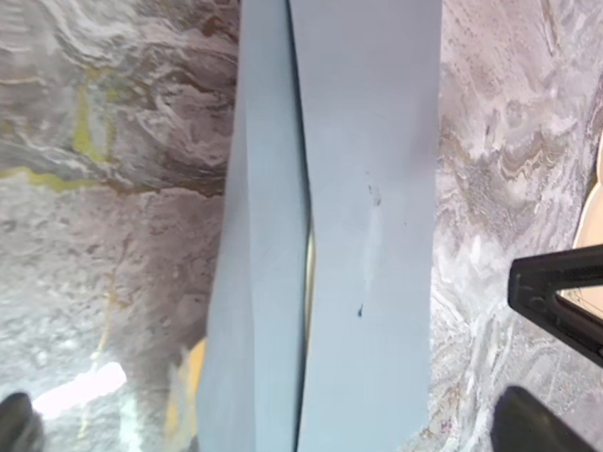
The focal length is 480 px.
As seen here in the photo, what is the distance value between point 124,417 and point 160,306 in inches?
1.27

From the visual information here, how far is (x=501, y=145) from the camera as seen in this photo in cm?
27.3

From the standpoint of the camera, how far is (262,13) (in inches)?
5.91

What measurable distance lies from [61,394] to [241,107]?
0.094 m

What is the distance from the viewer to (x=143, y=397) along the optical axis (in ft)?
0.507

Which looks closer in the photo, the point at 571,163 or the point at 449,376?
the point at 449,376

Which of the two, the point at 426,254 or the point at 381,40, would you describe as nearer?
the point at 381,40

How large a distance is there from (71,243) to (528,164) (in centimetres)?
26.6

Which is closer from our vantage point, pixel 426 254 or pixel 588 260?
pixel 588 260

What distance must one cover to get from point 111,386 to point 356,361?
112mm

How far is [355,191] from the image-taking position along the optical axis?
0.654 ft

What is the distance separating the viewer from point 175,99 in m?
0.137

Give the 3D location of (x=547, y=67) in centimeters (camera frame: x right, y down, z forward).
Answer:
(15.0, -9.2, 29.4)

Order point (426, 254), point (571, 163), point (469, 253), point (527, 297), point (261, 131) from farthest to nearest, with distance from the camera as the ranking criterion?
point (571, 163) → point (469, 253) → point (426, 254) → point (527, 297) → point (261, 131)

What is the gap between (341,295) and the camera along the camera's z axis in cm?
20.8

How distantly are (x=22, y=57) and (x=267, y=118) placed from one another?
7.8 centimetres

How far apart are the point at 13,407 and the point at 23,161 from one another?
0.054 metres

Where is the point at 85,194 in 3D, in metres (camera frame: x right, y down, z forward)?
(-0.059, -0.008, 0.126)

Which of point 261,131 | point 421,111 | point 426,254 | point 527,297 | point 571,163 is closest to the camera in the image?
point 261,131

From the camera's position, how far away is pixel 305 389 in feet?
0.667

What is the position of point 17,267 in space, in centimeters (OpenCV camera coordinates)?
(-7.2, 1.0, 12.0)

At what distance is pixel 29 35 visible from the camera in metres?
0.107

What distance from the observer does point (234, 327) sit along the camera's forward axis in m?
0.173
